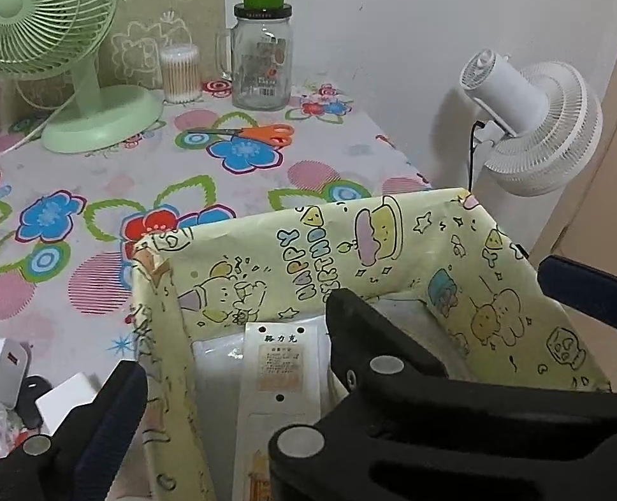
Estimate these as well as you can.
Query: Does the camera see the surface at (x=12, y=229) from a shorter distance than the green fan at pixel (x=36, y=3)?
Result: no
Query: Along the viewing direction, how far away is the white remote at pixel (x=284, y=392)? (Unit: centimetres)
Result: 19.8 cm
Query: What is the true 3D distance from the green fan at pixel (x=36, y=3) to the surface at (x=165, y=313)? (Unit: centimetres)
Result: 32.1 cm
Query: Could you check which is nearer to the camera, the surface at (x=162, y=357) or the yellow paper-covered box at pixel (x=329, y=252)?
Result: the surface at (x=162, y=357)
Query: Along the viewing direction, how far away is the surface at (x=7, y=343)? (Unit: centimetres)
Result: 19.2 cm
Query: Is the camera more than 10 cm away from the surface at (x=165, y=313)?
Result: yes
